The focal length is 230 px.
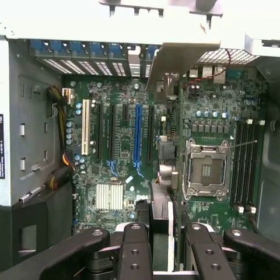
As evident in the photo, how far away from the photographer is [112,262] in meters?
0.098

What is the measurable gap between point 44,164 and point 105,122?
11.1 centimetres

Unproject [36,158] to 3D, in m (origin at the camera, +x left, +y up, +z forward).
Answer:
(0.129, -0.023, 0.290)

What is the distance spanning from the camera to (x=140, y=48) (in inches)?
9.98

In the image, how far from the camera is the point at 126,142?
0.372 m

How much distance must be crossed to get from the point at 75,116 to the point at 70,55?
12.5cm

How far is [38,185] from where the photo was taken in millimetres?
297

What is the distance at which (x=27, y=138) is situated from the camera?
10.41 inches

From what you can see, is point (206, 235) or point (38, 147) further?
point (38, 147)

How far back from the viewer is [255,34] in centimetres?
22.8

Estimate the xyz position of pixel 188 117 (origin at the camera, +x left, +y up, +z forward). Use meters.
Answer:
(-0.078, 0.036, 0.368)

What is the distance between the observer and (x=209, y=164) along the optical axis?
14.62 inches

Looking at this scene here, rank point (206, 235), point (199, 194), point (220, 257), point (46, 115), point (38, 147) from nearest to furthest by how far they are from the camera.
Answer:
1. point (220, 257)
2. point (206, 235)
3. point (38, 147)
4. point (46, 115)
5. point (199, 194)

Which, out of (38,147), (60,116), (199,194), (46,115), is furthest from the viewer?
(199,194)

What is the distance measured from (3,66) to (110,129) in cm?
17.6

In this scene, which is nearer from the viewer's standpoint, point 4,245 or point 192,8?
point 4,245

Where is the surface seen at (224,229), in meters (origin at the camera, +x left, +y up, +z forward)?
(-0.144, -0.153, 0.382)

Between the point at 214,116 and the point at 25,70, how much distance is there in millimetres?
270

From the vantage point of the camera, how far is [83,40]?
0.216 metres

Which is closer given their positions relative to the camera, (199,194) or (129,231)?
(129,231)

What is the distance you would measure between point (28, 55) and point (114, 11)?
0.600 ft

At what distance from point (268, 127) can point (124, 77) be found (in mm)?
244

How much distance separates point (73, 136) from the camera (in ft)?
1.214
